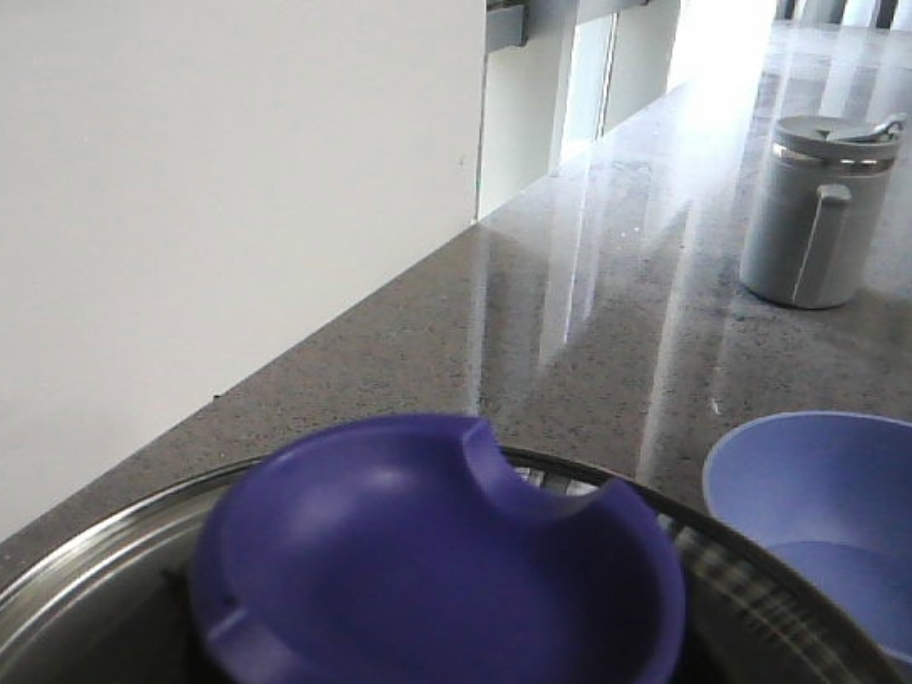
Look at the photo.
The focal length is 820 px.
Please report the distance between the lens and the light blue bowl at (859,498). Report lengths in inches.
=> 14.9 inches, roughly.
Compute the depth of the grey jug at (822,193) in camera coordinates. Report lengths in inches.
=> About 22.2 inches from the camera.
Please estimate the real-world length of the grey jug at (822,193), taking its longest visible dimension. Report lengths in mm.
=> About 143 millimeters, I think.
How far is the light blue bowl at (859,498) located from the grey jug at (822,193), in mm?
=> roughly 267 millimeters
